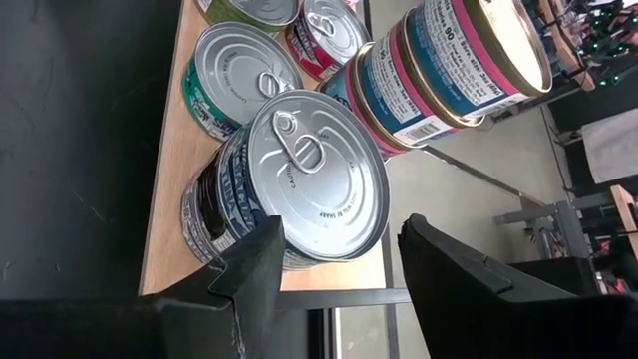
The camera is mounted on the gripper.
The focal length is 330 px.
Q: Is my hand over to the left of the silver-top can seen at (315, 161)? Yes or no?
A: no
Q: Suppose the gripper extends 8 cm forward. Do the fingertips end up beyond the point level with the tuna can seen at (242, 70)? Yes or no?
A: no
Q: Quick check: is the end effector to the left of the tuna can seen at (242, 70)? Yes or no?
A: no
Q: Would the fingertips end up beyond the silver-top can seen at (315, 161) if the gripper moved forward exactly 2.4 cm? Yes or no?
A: no
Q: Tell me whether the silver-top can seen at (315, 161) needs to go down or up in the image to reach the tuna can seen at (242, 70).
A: up
